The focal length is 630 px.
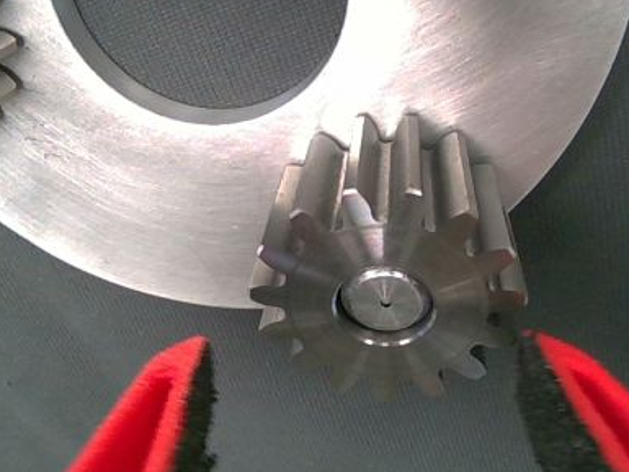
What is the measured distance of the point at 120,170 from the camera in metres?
0.118

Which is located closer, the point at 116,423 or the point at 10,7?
the point at 116,423

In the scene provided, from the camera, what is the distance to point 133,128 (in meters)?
0.113

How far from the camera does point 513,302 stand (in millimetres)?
91

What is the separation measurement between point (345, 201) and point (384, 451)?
0.323 feet

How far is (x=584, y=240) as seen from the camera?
0.409ft

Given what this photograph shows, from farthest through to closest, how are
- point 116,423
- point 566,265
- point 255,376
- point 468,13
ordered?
point 255,376
point 566,265
point 468,13
point 116,423

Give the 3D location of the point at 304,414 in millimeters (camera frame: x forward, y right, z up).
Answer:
(162, -2, -45)

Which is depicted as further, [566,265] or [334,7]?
[566,265]

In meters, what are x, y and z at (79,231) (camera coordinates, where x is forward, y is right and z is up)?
(0.127, -0.047, 0.001)

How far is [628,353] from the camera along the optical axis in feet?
0.459

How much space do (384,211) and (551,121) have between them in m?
0.036

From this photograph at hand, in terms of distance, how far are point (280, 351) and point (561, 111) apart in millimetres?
83

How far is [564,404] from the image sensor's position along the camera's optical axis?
0.080 meters

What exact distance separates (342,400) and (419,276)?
0.246 ft

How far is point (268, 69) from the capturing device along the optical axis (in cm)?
11.0

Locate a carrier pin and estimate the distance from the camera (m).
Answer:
(383,299), 0.095 m

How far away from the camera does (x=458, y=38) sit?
9.8cm
